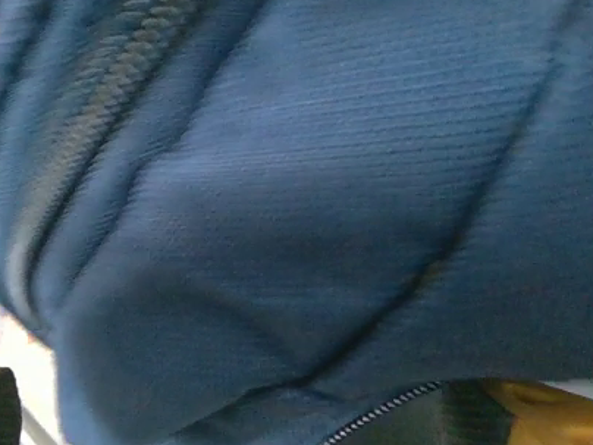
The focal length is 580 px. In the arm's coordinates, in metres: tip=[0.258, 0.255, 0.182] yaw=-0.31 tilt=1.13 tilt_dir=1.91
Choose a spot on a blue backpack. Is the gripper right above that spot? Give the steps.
Blue backpack: at (326, 141)
Spot straight below the gripper: (236, 406)
Offset right in the image ~ 0.041 m
Offset up in the image ~ 0.027 m
Image right, in the arm's axes = (cos(yaw), sin(yaw)) = (cos(-0.31), sin(-0.31)) = (0.952, -0.305)
Image up, in the arm's axes = (-sin(yaw), cos(yaw)) = (0.305, 0.952)
Move = offset right * image right + offset up * image up = 0.041 * (0.952, -0.305) + 0.027 * (0.305, 0.952) = (0.047, 0.013) m
New position = tip + move = (0.258, 0.255) + (0.047, 0.013) = (0.305, 0.268) m
Length of the move = sqrt(0.047**2 + 0.013**2) = 0.049 m
Lined up (within 0.02 m)? 0.049 >= 0.02, so no
